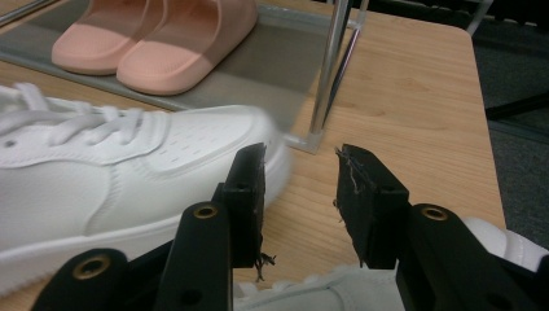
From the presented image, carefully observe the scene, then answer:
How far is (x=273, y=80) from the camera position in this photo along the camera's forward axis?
331 mm

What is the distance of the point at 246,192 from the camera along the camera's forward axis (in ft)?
0.245

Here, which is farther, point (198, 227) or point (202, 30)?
point (202, 30)

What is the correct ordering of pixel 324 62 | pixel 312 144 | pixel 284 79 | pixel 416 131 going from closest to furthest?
pixel 324 62 < pixel 312 144 < pixel 416 131 < pixel 284 79

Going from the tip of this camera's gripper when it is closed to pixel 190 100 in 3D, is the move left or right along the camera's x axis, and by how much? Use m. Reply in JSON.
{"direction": "left", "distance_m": 0.098}

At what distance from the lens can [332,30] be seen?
17.5cm

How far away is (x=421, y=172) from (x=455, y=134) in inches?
2.89

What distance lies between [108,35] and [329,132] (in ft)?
0.913

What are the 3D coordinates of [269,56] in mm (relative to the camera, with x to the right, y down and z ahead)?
(-5, -128, 364)

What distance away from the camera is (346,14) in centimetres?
16.8

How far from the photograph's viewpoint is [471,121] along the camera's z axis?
0.996 ft

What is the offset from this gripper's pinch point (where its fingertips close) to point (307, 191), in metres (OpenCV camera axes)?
(0.020, 0.024, 0.129)

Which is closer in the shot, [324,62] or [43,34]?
[324,62]

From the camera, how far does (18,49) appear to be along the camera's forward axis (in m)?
0.352

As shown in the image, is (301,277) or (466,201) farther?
(466,201)

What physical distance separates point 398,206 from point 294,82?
0.899ft

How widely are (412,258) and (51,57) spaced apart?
0.436 m

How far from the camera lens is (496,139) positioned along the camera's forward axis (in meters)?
1.103

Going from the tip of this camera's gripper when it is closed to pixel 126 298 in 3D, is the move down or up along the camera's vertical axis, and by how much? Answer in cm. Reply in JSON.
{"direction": "down", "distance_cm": 2.2}

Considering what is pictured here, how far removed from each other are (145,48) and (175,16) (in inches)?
3.09

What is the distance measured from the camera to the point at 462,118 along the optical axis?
1.004ft

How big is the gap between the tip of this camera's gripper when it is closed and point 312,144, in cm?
15.3

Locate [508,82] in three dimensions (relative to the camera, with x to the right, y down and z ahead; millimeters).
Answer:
(1112, -346, 1326)

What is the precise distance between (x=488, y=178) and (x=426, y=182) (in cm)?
6.1

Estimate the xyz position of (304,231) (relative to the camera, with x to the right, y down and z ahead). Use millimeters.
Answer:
(24, 59, 219)

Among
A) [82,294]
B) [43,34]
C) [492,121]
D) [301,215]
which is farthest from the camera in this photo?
[492,121]

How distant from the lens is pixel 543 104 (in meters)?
1.032
